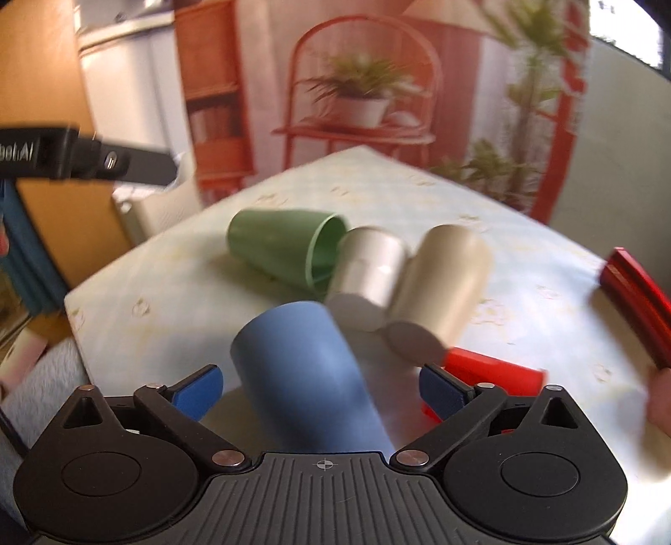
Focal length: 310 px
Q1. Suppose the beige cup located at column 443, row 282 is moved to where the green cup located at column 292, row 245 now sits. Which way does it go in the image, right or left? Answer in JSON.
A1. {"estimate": "left"}

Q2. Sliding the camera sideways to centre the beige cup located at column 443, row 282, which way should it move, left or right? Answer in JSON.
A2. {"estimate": "right"}

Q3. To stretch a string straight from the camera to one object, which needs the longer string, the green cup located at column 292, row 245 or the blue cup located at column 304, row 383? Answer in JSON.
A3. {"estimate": "the green cup"}

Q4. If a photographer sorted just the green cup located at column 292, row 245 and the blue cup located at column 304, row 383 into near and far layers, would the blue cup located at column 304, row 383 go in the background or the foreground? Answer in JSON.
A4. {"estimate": "the foreground"}

